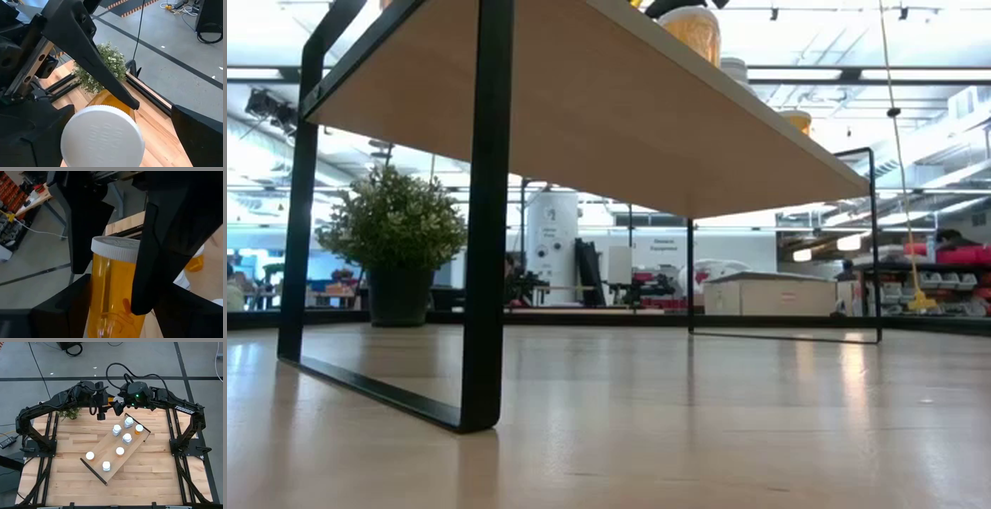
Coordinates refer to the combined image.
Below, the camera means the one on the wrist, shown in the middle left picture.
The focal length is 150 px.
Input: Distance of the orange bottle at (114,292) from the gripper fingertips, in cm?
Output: 2.6
